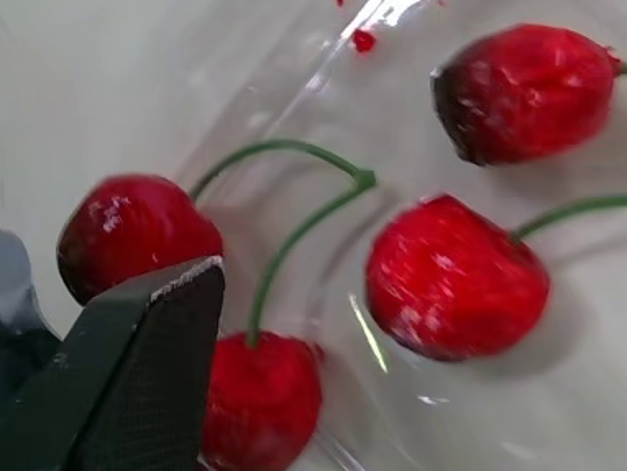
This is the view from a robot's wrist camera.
sensor-to-spot at pixel column 572, row 442 distance:
12 centimetres
the spot at pixel column 376, row 128 camera distance:
13 centimetres
Euclidean the spot at pixel column 197, row 245–the spot at pixel column 626, row 56:
9 centimetres
the spot at pixel column 494, row 76 / the spot at pixel column 376, row 128 distance:
4 centimetres
the spot at pixel column 201, row 419 z distance from camera:
9 centimetres
